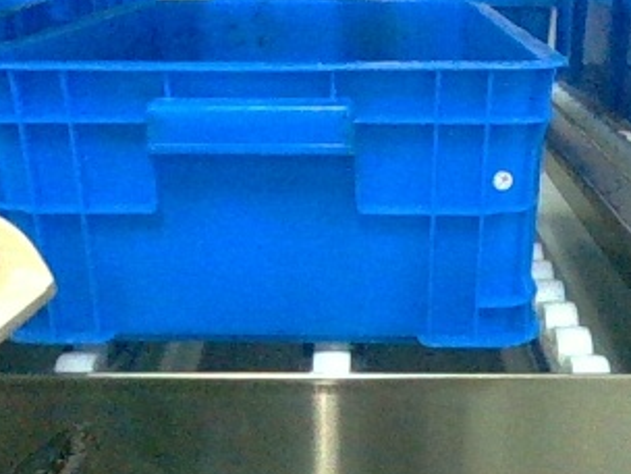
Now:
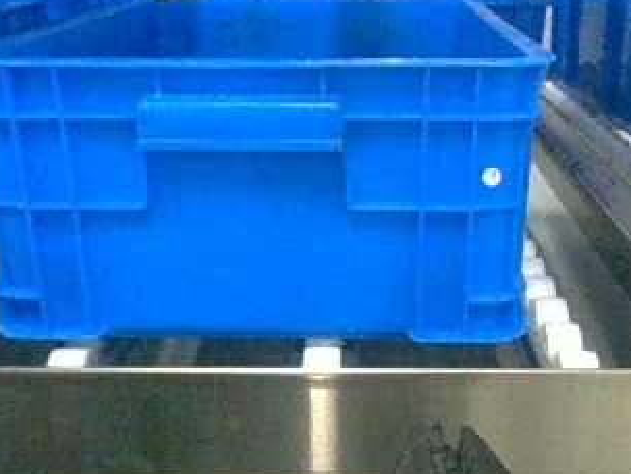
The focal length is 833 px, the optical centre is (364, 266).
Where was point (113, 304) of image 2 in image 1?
[121, 308]
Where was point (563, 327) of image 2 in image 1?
[573, 331]
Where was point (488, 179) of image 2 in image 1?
[500, 183]
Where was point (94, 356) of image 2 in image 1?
[101, 361]
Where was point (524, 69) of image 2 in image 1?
[535, 72]
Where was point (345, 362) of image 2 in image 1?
[354, 367]
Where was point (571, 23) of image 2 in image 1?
[575, 25]
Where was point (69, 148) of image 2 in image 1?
[78, 152]
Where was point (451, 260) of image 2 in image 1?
[461, 264]
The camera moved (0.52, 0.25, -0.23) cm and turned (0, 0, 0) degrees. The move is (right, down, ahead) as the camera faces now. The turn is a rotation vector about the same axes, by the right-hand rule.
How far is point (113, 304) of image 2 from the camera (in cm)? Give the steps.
Match in image 1: (121, 308)
Lens distortion: small
With the camera's turn undone = (121, 308) rotated by (0, 0, 0) degrees = (121, 308)
Disparity in x = 121 − 113 = 8 px, too small to triangulate
Estimated depth ≈ 48.0 cm
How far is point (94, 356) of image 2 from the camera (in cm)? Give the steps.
Match in image 1: (101, 361)
Lens distortion: small
With the camera's turn undone = (101, 361) rotated by (0, 0, 0) degrees = (101, 361)
Disparity in x = 101 − 94 = 7 px, too small to triangulate
Estimated depth ≈ 49.2 cm
